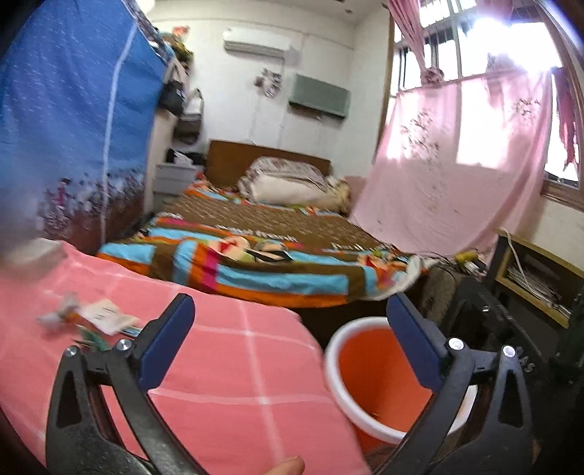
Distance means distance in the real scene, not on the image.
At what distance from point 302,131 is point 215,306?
257.1cm

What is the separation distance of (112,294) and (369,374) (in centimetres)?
50.4

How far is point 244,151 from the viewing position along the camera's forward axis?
7.663ft

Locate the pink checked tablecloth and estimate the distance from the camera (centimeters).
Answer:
[237,384], 18.5 centimeters

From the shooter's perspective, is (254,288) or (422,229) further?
(422,229)

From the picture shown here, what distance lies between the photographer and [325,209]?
2.11 m

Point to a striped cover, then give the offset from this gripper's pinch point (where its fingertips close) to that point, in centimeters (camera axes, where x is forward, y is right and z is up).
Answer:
(263,256), offset (58.4, -7.8, -3.9)

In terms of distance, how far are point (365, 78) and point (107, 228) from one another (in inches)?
108.22

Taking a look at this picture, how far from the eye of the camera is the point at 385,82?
1.60 m

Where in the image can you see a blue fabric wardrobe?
(73, 121)

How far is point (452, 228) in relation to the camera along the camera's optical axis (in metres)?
0.98

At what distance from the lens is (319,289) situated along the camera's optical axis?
65.3 centimetres

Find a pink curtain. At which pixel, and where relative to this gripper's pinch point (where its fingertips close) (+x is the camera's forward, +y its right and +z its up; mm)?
(456, 164), offset (839, 961, 422)

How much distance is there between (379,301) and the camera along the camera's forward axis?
2.289ft

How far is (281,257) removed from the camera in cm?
74.7

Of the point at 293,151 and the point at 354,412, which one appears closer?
the point at 354,412

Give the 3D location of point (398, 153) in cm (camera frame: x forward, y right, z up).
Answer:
(147.4, 83.6, 60.1)

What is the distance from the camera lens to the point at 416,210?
1.27 meters

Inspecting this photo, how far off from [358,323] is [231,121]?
2.53m

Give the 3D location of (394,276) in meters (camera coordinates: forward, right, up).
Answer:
(0.747, 0.387, -0.157)
